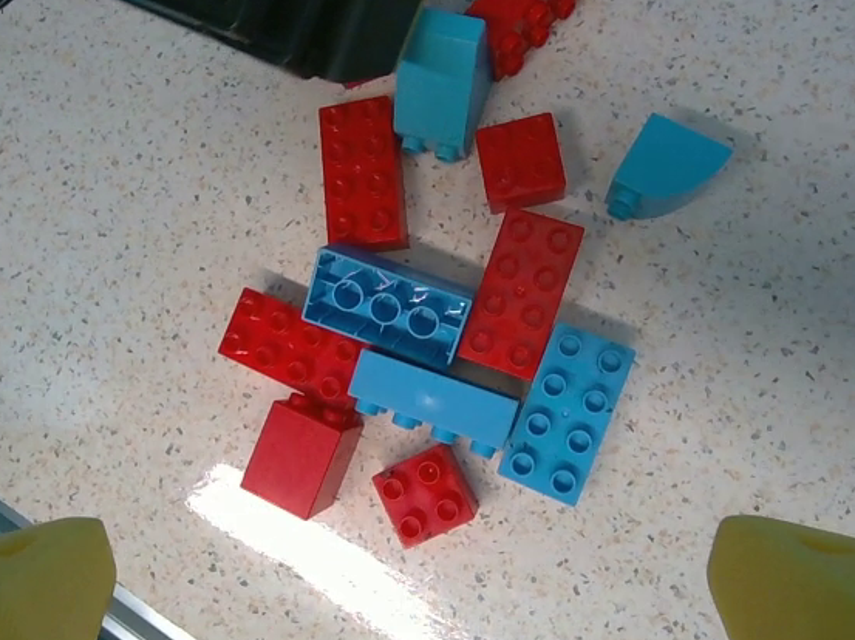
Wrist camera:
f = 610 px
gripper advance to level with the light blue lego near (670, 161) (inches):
6.1
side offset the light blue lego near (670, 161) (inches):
right by 3.8
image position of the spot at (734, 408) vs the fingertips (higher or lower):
higher
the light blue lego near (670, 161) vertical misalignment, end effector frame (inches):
up by 1.1
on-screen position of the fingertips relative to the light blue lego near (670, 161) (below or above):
below
